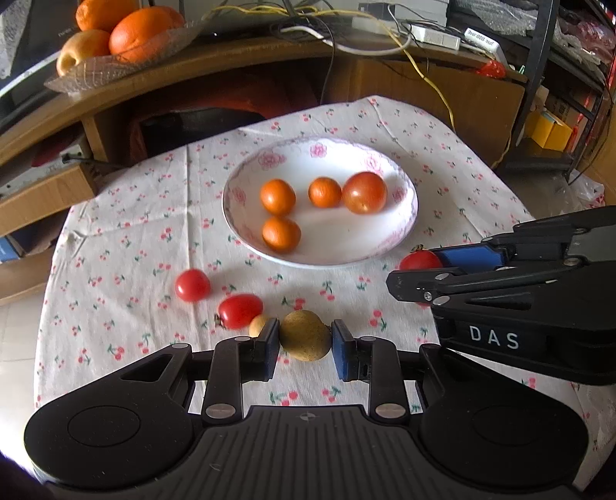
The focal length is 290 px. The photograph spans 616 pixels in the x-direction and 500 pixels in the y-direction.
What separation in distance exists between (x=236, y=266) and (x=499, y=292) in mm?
209

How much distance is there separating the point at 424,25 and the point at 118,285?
73.5cm

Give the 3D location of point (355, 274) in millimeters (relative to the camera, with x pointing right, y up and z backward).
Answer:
(41, -13, -243)

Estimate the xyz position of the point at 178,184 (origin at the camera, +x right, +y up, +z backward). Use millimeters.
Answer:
(-159, 92, -321)

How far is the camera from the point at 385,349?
0.094m

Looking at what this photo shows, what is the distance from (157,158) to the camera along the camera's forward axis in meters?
0.356

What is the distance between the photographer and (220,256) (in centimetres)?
25.6

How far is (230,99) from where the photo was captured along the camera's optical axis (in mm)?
381

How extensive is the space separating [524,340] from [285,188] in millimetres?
229

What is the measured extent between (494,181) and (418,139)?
12.7cm

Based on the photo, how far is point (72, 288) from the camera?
0.738 ft

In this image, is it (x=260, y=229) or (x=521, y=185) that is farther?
(x=521, y=185)

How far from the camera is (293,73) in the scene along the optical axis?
52.1cm

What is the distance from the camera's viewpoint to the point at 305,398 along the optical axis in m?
0.183

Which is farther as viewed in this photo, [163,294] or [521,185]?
[521,185]

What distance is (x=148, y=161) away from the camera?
35.0cm

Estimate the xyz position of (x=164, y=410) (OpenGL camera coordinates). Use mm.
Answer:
(-34, -36, -56)

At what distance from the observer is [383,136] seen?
0.377 m

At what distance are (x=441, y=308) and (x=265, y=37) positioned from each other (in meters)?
0.435

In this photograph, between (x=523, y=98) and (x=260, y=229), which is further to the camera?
(x=523, y=98)

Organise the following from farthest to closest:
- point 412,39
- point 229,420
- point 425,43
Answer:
point 425,43 > point 412,39 > point 229,420

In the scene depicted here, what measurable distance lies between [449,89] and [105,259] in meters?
0.592

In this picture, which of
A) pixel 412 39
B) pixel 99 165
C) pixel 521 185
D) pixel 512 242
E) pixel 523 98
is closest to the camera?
pixel 512 242
